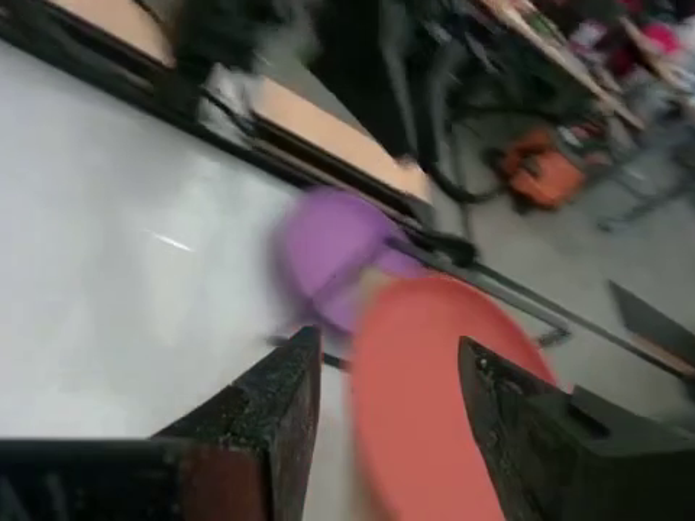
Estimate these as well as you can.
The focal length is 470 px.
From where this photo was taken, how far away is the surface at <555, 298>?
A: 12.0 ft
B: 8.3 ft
B
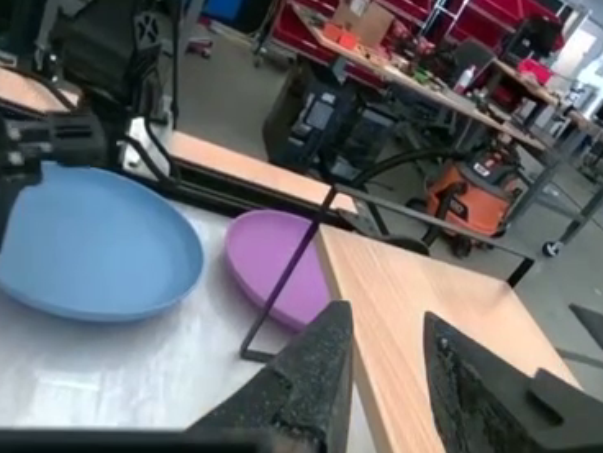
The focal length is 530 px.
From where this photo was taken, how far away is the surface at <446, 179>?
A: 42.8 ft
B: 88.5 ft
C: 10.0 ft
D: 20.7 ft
C
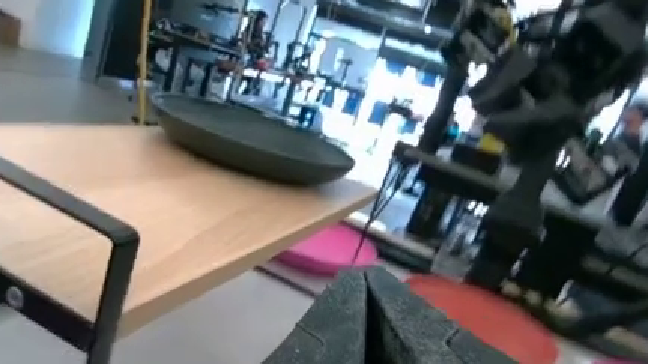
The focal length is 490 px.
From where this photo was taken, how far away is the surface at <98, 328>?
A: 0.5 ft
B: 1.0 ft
A
